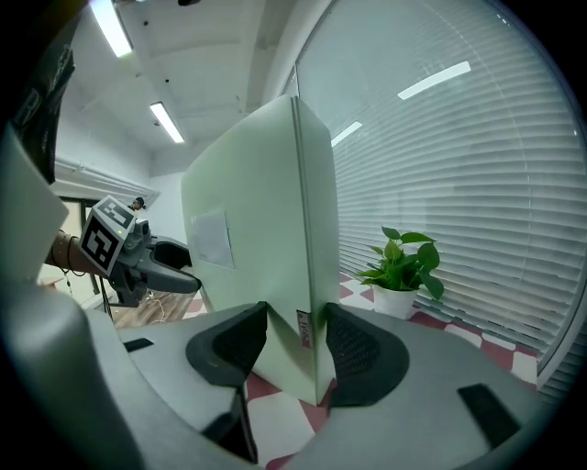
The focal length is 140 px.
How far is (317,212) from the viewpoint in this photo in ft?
0.329

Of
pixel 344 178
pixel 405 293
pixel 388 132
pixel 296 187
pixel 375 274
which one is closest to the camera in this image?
pixel 296 187

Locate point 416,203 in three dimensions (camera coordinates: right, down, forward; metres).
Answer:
(0.329, -0.087, 0.299)

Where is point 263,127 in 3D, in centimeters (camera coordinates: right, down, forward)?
(-2.6, -9.0, 9.6)

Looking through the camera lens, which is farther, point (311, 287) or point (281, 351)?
point (281, 351)

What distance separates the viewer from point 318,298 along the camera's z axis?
3.96 inches

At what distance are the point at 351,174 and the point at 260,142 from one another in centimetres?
52.5

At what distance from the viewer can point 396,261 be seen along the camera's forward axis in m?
0.275

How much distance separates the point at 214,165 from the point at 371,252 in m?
0.527

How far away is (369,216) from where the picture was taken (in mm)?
470

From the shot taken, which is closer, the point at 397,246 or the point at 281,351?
the point at 281,351

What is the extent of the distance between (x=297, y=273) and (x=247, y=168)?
9.5 cm

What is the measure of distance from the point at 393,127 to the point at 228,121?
385.4 centimetres

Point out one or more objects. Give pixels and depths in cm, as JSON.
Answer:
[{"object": "box", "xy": [267, 249], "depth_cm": 10.7}, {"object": "plant", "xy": [399, 267], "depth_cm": 23.8}]

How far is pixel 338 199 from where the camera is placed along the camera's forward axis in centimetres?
62.3

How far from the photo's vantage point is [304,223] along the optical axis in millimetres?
93

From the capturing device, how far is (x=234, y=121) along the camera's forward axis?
8.712 feet

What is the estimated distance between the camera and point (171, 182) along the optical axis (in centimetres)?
292.6
